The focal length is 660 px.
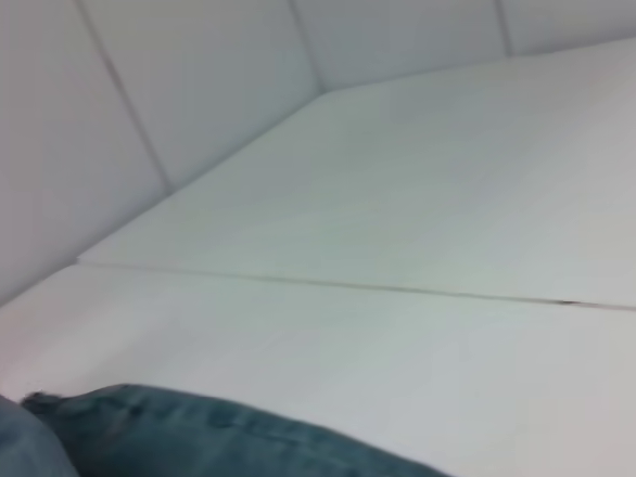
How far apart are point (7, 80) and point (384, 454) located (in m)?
0.695

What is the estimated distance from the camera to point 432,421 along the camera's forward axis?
398mm

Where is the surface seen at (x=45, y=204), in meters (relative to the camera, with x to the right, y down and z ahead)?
(-0.363, -0.045, 0.887)

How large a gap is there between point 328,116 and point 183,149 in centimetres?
24.3

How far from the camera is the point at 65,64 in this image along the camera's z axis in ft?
2.893

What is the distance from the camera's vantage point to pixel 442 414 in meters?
0.400

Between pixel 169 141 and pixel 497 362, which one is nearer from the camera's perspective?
pixel 497 362

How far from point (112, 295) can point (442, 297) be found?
41.1 centimetres

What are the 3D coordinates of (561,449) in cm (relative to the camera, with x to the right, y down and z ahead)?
(12.9, 11.2, 34.8)

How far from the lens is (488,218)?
23.19 inches

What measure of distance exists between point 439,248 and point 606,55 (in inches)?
17.96

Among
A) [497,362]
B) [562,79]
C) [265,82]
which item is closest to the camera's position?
[497,362]

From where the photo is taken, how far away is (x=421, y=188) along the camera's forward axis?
0.699 metres

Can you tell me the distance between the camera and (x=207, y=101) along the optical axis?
1055mm

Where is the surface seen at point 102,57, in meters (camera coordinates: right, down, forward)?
(-0.296, -0.248, 0.916)

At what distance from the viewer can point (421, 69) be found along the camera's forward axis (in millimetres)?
1092

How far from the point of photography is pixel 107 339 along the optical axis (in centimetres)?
65.4

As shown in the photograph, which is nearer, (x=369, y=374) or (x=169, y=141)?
(x=369, y=374)

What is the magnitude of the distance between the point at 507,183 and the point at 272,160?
0.430 meters

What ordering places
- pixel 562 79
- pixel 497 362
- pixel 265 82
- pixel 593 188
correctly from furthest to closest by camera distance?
pixel 265 82 > pixel 562 79 > pixel 593 188 > pixel 497 362

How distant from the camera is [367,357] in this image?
0.476 m

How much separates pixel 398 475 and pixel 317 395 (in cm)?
10.3

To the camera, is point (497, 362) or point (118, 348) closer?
point (497, 362)
